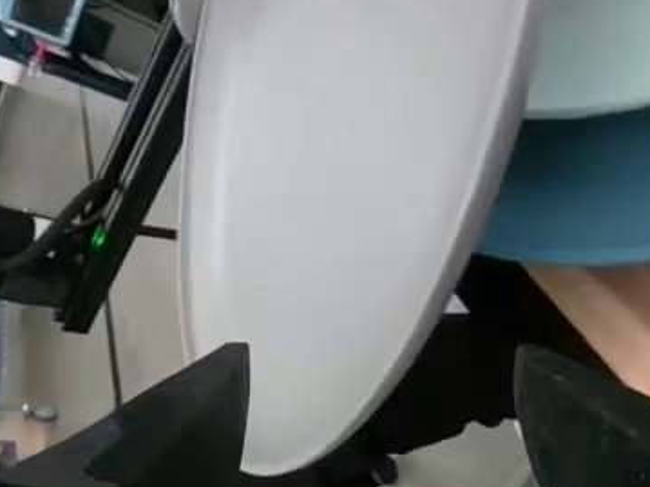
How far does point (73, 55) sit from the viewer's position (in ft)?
6.749

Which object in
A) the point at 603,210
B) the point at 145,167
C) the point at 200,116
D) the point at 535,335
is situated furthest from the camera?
the point at 145,167

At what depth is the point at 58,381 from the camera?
285.6 cm

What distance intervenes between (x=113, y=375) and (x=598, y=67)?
8.098 ft

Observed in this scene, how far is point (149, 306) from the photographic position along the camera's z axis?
2242 millimetres

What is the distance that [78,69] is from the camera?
2.019 m

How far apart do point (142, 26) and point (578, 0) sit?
7.583ft

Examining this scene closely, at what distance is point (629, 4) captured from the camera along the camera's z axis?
0.132 metres

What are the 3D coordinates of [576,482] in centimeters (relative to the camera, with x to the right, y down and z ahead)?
(3.6, 3.4, 8.3)

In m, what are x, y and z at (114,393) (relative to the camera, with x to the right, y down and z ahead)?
(-0.825, 0.591, 2.290)

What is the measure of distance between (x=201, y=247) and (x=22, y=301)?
6.91 inches

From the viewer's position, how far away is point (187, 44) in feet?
1.111

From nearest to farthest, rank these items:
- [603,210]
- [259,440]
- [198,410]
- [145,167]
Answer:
[198,410], [603,210], [259,440], [145,167]

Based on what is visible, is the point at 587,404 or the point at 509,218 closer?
the point at 587,404

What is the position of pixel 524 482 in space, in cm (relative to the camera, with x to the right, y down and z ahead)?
(30.0, 36.0, 86.7)

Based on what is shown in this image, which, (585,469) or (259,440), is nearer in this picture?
(585,469)

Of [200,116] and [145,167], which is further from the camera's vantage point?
[145,167]

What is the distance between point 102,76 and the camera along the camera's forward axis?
6.817 ft

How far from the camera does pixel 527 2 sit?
0.094m

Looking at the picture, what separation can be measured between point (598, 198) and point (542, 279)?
0.088ft

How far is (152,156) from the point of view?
37.0 cm

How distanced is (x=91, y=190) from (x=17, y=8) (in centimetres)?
174.0

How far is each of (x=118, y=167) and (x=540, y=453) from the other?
0.368 m
